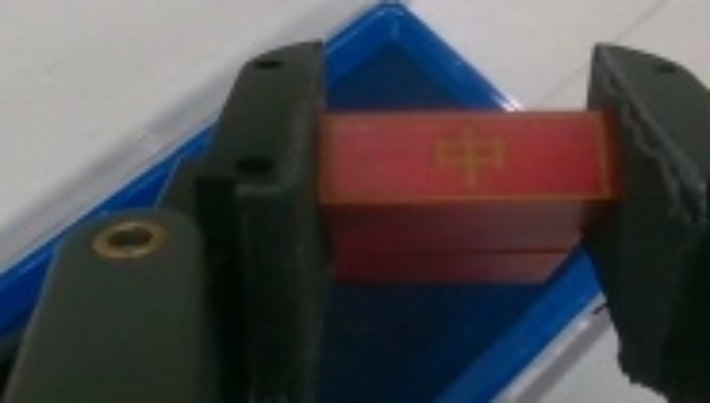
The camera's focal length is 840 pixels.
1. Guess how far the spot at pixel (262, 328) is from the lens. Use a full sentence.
The spot at pixel (262, 328) is at a depth of 8.2 centimetres.
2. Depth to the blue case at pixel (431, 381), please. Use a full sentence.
Measured from the camera, the blue case at pixel (431, 381) is 16.1 centimetres away.
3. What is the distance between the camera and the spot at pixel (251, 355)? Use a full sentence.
The scene depth at the spot at pixel (251, 355) is 8.3 centimetres.
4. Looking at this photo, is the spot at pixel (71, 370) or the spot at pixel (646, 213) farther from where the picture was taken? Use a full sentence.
Ranking the spot at pixel (71, 370) and the spot at pixel (646, 213) by depth, the farther comes out as the spot at pixel (646, 213).
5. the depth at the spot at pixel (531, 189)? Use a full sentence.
The spot at pixel (531, 189) lies at roughly 8.4 centimetres from the camera.
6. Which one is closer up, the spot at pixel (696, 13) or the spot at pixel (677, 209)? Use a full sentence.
Between the spot at pixel (696, 13) and the spot at pixel (677, 209), the one more in the foreground is the spot at pixel (677, 209).
